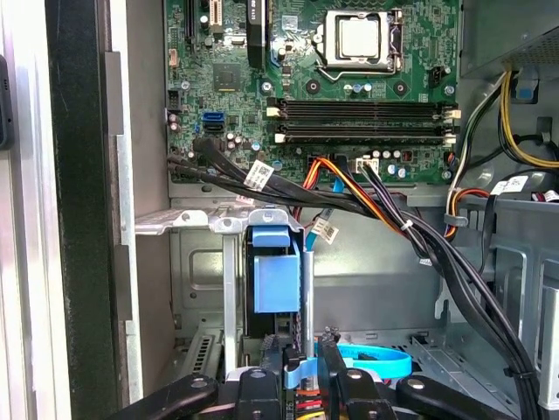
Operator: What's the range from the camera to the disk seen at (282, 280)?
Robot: roughly 15.7cm
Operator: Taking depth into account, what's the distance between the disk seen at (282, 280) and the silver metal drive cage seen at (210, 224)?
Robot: roughly 4.1cm
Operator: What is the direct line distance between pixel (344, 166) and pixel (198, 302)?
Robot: roughly 17.4cm
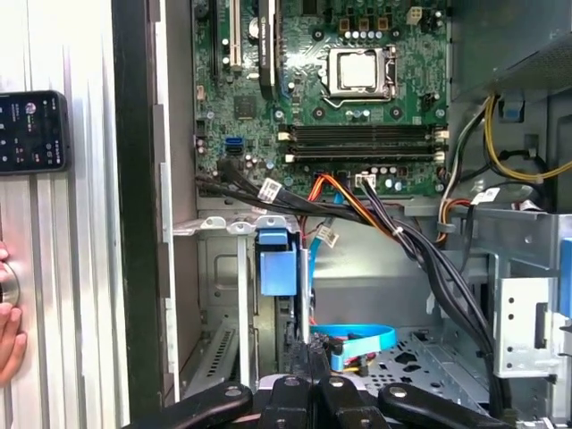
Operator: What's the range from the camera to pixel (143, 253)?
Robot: roughly 19.1cm
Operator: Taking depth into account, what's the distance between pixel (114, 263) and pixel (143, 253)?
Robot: roughly 20.4cm
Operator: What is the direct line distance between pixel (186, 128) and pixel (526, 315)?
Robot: roughly 28.9cm
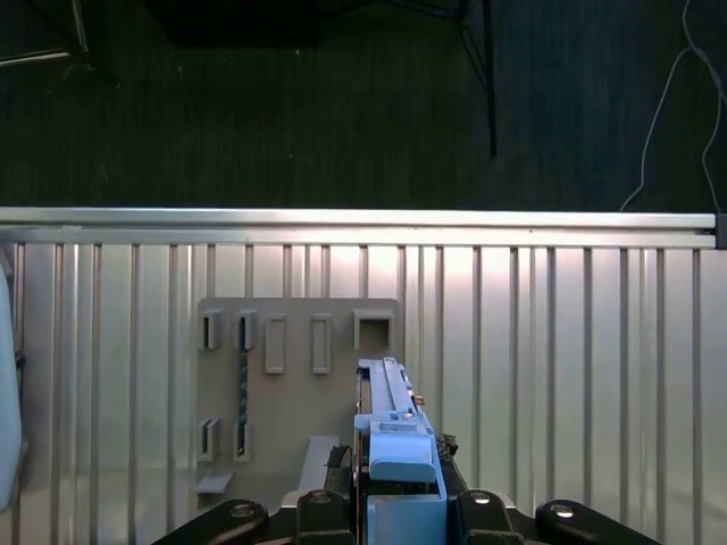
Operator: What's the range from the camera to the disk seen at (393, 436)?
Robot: roughly 13.2cm
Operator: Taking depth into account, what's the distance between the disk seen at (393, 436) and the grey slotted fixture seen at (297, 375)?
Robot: roughly 33.7cm
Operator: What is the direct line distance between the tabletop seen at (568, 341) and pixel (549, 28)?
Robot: roughly 122.3cm
